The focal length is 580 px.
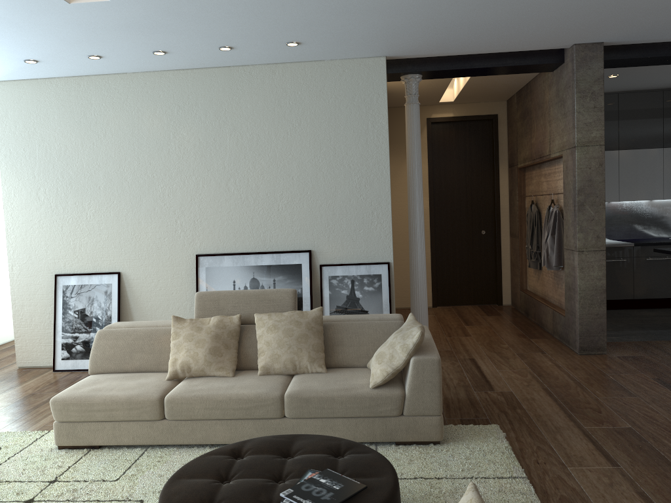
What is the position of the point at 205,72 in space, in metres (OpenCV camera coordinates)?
(-1.30, -1.79, 5.79)

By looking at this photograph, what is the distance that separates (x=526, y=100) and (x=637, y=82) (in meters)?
1.51

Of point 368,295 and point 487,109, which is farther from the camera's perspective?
point 487,109

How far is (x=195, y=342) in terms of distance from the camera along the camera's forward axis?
415 centimetres

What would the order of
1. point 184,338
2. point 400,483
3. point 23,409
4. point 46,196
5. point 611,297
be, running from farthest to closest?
1. point 611,297
2. point 46,196
3. point 23,409
4. point 184,338
5. point 400,483

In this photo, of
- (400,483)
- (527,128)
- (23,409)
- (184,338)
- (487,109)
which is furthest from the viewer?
(487,109)

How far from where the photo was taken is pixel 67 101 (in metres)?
5.92

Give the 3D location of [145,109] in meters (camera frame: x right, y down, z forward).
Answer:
(-1.92, -1.44, 5.86)

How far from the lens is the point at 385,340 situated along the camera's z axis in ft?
13.8

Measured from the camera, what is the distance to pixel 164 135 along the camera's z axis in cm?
587

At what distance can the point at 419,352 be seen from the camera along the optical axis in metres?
3.76

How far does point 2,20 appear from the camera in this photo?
165 inches

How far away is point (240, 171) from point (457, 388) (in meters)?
2.94

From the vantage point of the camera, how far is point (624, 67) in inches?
261

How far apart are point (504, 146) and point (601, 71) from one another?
117 inches

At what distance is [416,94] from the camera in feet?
19.9

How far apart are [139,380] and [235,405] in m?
0.85

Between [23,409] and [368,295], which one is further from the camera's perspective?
[368,295]

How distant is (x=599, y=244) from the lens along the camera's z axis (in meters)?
5.62

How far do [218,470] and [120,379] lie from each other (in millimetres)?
1773

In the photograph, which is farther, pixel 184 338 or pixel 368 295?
pixel 368 295

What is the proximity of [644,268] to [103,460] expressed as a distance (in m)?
7.06

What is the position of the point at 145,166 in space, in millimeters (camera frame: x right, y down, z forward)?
(-1928, -863, 5907)
